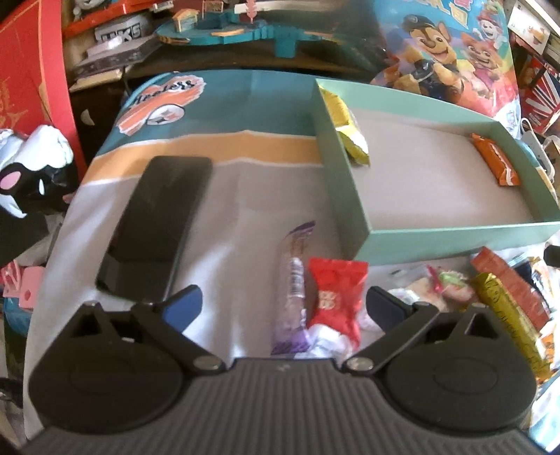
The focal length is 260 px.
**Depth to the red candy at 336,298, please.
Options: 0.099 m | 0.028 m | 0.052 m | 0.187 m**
0.187 m

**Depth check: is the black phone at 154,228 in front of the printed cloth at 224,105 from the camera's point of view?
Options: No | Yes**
Yes

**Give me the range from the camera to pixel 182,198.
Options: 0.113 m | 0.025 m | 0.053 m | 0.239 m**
0.239 m

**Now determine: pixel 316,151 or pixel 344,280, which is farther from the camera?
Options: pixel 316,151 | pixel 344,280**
pixel 316,151

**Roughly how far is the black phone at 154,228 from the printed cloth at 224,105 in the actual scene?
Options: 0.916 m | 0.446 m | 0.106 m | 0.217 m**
0.217 m

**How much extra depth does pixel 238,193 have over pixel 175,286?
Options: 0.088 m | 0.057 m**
0.057 m

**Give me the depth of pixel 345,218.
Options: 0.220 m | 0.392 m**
0.220 m

